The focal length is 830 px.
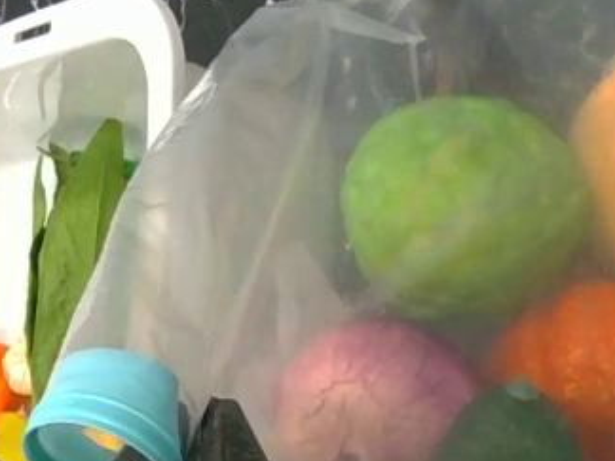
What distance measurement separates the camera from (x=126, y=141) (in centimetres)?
54.8

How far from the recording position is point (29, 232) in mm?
664

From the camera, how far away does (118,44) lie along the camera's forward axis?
0.364m

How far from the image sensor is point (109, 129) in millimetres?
537

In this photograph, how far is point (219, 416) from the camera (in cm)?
13.1

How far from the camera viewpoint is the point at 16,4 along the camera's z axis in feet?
2.318

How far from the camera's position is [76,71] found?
15.63 inches

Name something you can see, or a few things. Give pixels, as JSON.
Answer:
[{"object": "bag", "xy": [323, 105]}, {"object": "green fruit", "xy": [465, 198]}]

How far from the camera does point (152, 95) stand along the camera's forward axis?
1.112 ft
